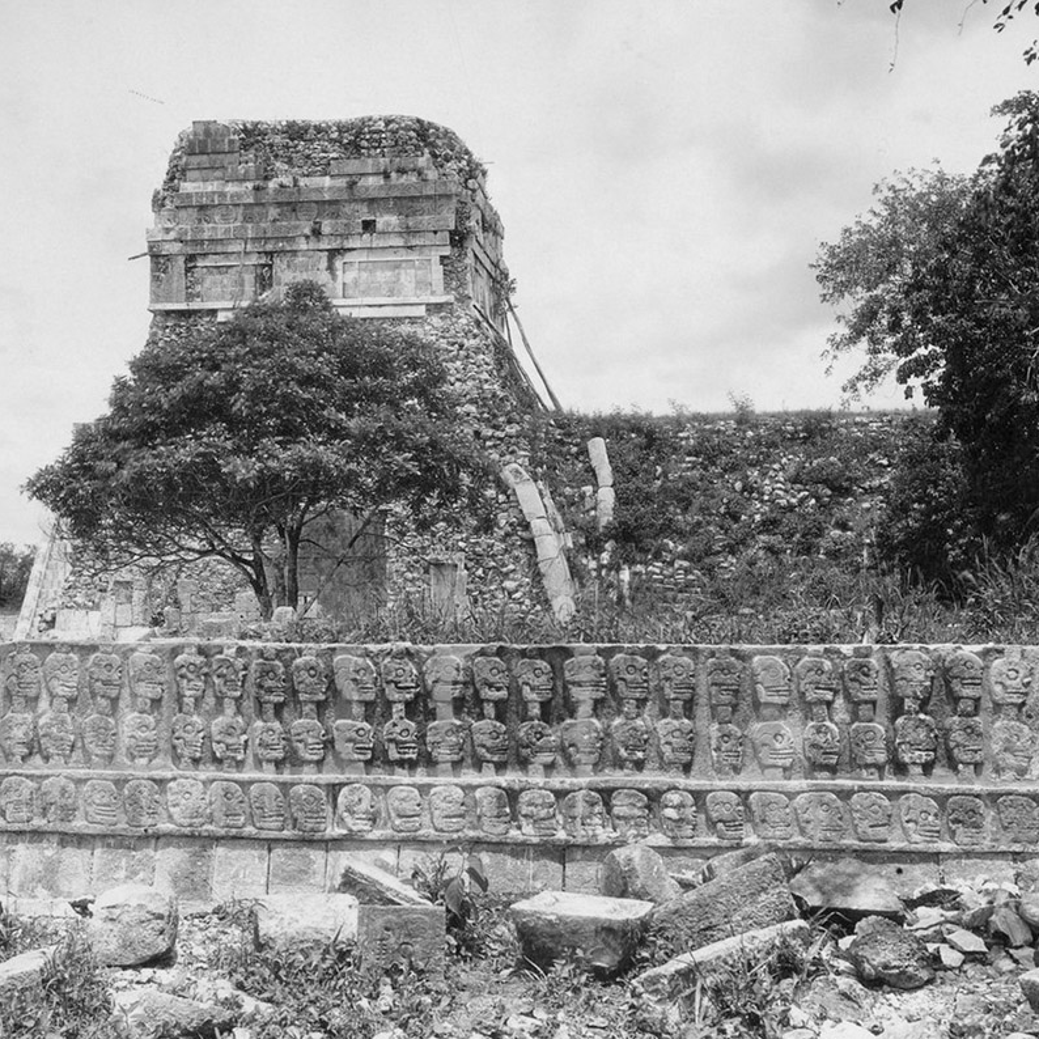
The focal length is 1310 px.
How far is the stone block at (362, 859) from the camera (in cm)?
676.2
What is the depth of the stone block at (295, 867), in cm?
681.2
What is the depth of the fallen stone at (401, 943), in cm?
524.6
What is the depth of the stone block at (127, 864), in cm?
695.3
